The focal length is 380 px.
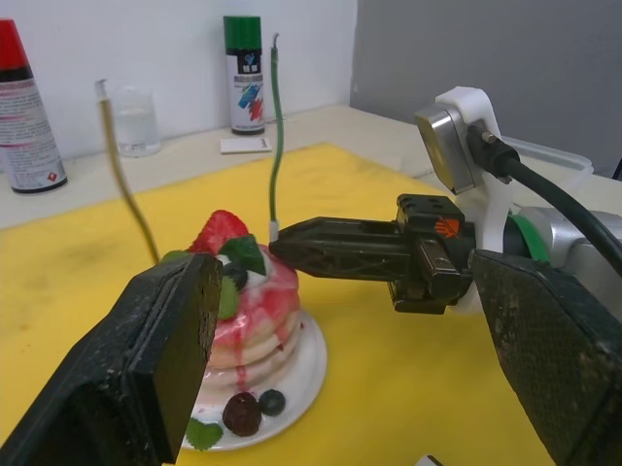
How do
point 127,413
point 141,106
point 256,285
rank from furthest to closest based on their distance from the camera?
point 141,106
point 256,285
point 127,413

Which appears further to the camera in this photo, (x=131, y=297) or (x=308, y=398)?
(x=308, y=398)

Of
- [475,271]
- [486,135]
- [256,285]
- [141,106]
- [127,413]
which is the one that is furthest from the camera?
[141,106]

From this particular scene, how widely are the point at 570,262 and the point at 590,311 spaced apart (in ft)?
0.465

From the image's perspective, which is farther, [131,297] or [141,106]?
[141,106]

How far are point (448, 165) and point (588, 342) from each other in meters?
0.117

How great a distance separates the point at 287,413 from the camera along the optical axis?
0.666 feet

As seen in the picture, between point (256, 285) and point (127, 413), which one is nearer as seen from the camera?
point (127, 413)

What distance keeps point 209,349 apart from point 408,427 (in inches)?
6.49

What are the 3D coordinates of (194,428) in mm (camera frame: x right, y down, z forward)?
(-57, 93, 188)

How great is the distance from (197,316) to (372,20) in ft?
2.974

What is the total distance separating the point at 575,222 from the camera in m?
0.123

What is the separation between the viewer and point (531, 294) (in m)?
0.075

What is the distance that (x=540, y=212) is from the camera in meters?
0.194

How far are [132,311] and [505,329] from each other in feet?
0.250

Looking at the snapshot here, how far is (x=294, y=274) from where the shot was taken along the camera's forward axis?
0.220 meters

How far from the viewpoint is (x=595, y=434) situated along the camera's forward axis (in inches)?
2.39

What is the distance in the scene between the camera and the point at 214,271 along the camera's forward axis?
9.4cm

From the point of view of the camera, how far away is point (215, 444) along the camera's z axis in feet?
0.614

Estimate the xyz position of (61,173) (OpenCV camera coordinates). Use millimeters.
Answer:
(-330, -86, 503)

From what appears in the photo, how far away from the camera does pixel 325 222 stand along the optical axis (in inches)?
8.49

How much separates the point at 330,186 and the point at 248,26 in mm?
325

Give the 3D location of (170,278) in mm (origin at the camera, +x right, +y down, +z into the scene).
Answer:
(-28, 8, 76)
